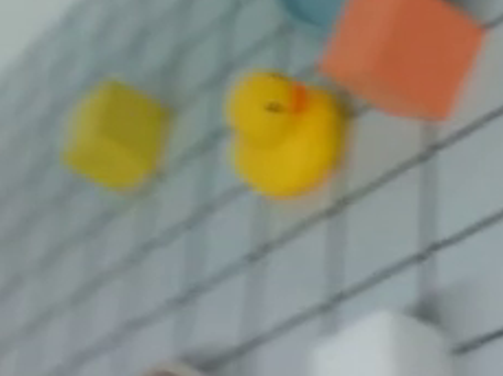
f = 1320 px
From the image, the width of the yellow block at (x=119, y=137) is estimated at 47 mm.
